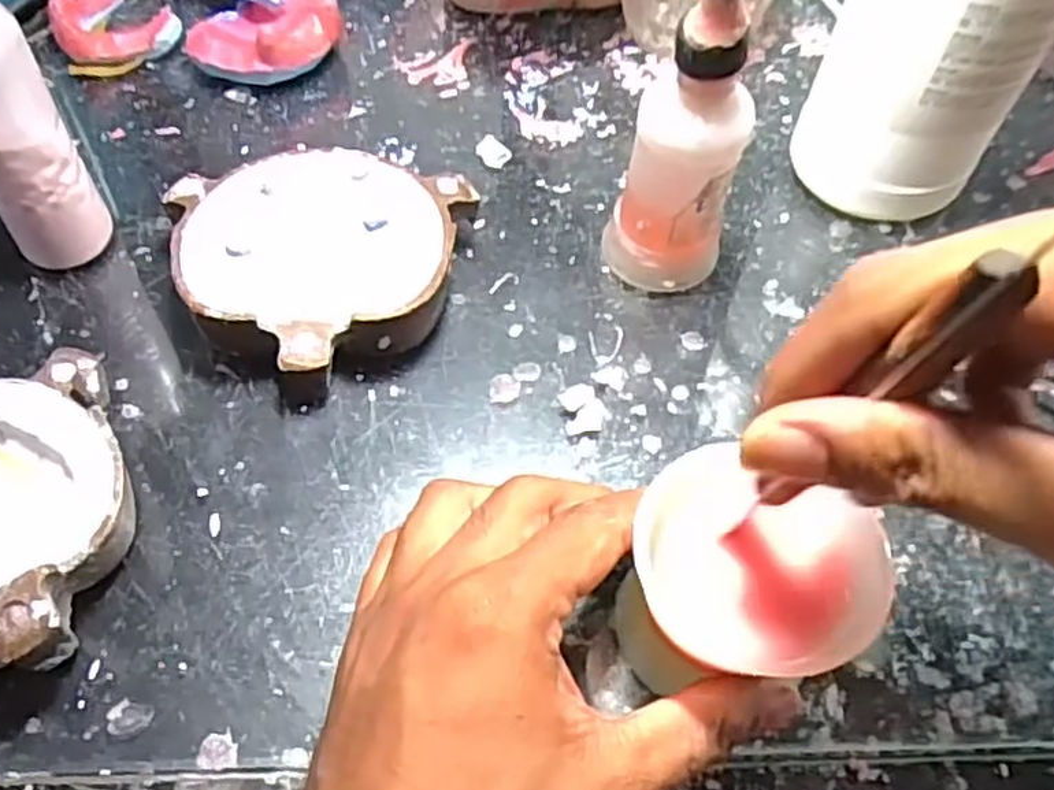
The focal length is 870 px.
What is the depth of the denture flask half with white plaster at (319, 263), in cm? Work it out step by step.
Edges: (162, 199), (478, 197)
Actual size ≈ 11.8 cm
Apparent size = √((478 - 162)² + (199 - 197)²) = 316 px
Depth = focal length × actual size / apparent size = 870 × 11.8 / 316 = 32.5 cm
